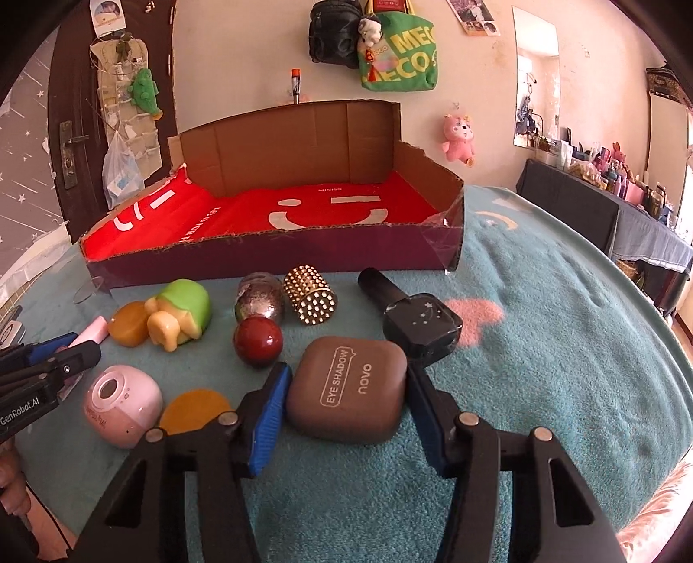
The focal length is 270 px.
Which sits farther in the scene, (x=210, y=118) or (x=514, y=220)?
(x=210, y=118)

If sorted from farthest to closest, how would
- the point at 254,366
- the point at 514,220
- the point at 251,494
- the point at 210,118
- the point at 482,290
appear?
1. the point at 210,118
2. the point at 514,220
3. the point at 482,290
4. the point at 254,366
5. the point at 251,494

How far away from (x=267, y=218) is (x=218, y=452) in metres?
0.268

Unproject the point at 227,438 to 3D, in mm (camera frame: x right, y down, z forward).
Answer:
(-36, 42, 67)

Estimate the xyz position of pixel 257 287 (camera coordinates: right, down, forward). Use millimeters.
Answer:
(-52, -8, 146)

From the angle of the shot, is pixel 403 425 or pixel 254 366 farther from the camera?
pixel 254 366

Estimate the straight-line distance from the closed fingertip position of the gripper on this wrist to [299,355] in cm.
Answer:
2.9

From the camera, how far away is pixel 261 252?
0.178 m

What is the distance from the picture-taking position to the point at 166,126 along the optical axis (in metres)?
0.882

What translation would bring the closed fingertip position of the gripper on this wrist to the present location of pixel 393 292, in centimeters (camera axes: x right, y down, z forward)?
(2.6, -4.1, 2.6)

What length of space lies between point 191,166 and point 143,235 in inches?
7.08

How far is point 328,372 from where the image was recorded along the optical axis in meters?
0.108

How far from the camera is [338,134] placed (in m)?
0.342

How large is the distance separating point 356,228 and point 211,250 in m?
0.105

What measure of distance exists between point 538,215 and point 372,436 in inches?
16.32

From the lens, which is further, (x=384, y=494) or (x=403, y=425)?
(x=403, y=425)

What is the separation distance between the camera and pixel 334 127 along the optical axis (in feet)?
1.101

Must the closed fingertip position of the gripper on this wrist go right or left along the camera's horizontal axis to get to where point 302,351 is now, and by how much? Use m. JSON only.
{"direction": "left", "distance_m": 0.026}

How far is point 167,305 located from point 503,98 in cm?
148.2

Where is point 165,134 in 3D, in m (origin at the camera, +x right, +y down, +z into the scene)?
(-0.913, -0.831, 0.898)

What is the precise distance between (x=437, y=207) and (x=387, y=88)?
3.248 feet

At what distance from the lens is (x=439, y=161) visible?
3.592ft

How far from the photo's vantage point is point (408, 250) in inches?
7.17

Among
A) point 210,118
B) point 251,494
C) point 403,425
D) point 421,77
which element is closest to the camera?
point 251,494

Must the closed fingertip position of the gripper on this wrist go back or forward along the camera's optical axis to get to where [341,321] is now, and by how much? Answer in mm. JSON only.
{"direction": "forward", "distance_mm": 30}

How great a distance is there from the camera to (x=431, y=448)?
76 mm

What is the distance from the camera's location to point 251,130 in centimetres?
32.8
